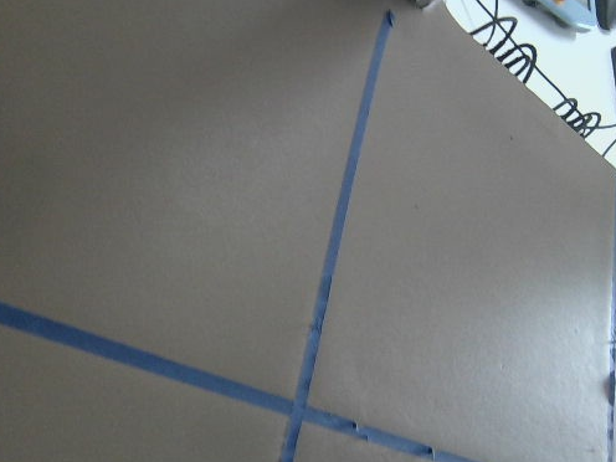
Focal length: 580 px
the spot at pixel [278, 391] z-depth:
359 mm
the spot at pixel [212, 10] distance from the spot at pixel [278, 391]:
254 mm
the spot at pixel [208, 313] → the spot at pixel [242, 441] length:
78 mm
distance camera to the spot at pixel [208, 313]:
339 mm
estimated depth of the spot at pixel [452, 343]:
472 mm
